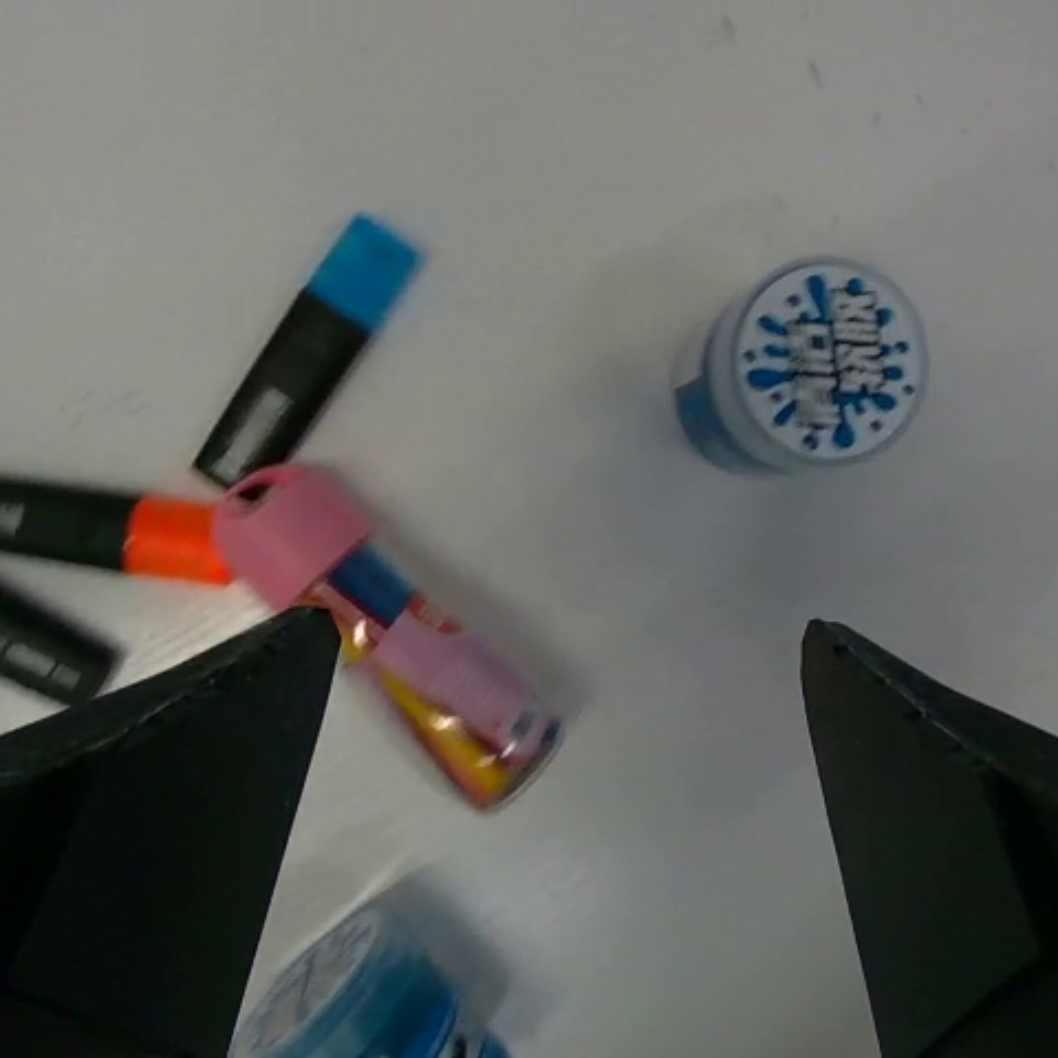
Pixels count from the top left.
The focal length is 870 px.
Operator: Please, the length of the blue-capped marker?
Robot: Approximately 10.3cm
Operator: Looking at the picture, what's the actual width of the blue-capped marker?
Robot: Approximately 2.7cm
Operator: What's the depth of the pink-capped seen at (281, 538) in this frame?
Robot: Approximately 26.8cm
